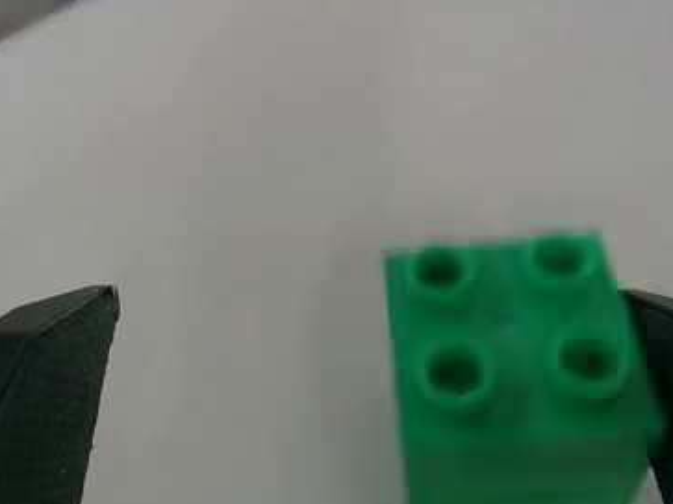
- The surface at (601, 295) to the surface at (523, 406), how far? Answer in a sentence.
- The distance separating the surface at (601, 295) and the surface at (523, 406) is roughly 0.7 inches.
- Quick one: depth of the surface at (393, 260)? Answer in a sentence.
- Along the camera's viewing axis, the surface at (393, 260) is 4.1 inches out.
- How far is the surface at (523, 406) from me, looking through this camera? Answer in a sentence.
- The photo places the surface at (523, 406) at a depth of 3.4 inches.
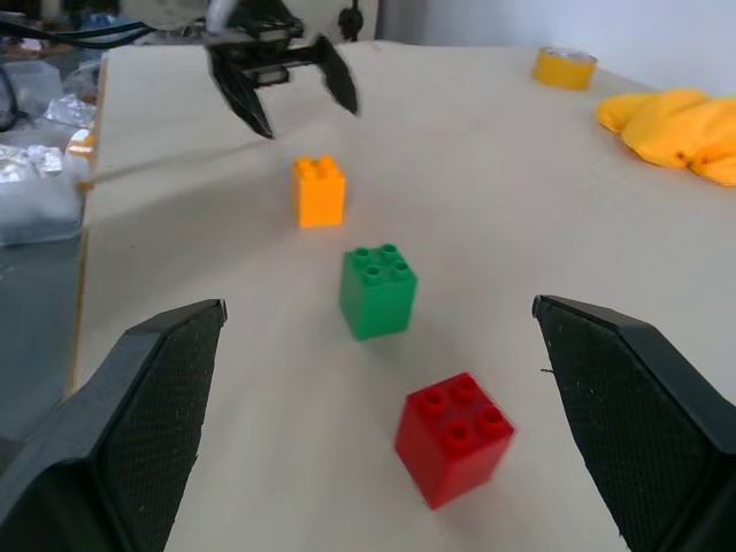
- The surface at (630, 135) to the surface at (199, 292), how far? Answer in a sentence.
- The distance separating the surface at (630, 135) and the surface at (199, 292) is roughly 19.3 inches.
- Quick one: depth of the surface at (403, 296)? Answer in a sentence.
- Along the camera's viewing axis, the surface at (403, 296) is 9.5 inches out.
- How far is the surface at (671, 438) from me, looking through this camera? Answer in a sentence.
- The photo places the surface at (671, 438) at a depth of 2.4 inches.
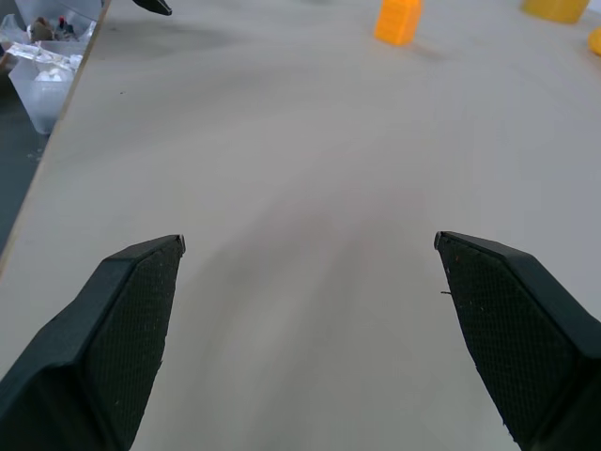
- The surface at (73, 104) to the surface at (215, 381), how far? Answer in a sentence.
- The distance separating the surface at (73, 104) and the surface at (215, 381) is roughly 8.0 inches.
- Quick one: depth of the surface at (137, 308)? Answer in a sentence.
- Along the camera's viewing axis, the surface at (137, 308) is 2.8 inches out.
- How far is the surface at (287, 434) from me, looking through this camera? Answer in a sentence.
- The photo places the surface at (287, 434) at a depth of 4.1 inches.
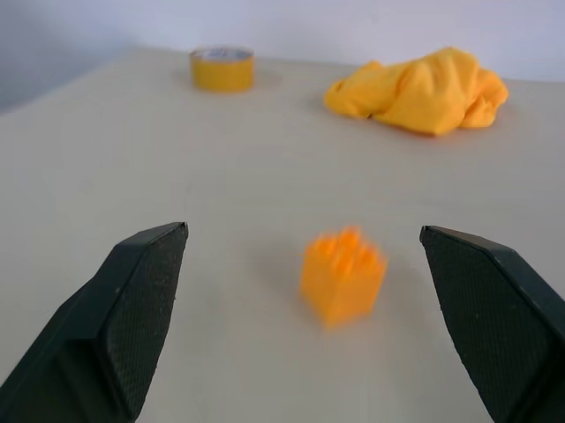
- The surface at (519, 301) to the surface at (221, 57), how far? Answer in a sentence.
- The distance separating the surface at (519, 301) and the surface at (221, 57) is roughly 20.9 inches.
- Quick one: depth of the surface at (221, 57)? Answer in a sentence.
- Along the camera's viewing axis, the surface at (221, 57) is 20.2 inches out.
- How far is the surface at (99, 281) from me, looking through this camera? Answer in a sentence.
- The photo places the surface at (99, 281) at a depth of 2.6 inches.
